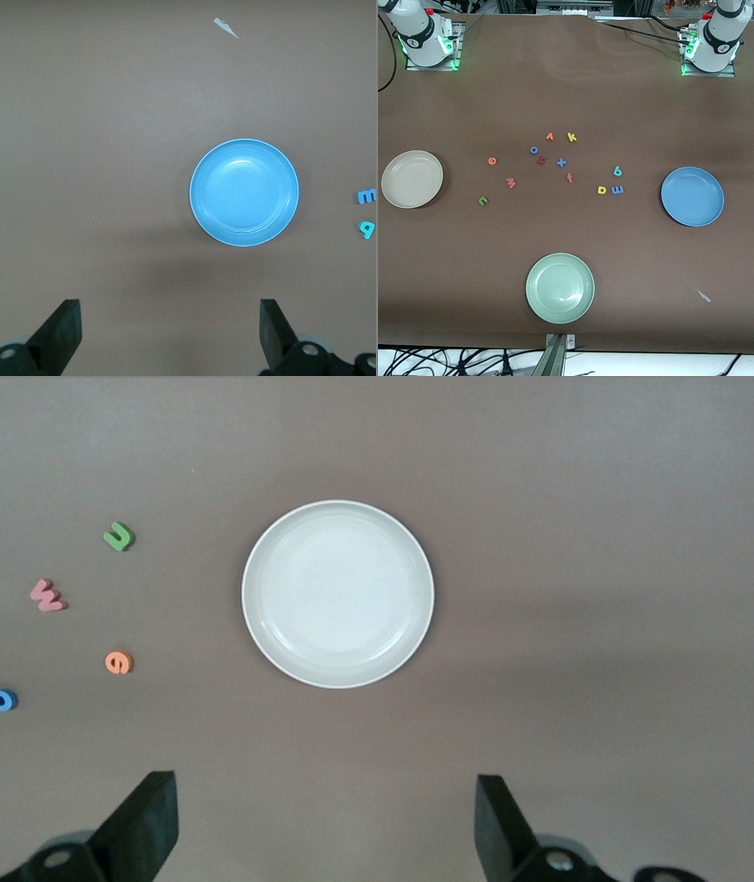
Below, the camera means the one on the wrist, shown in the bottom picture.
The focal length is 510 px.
(1) Distance, please: fingertips to the beige plate at (338, 593). (in millimeters) No need to be exact. Digits only.
Solution: 387
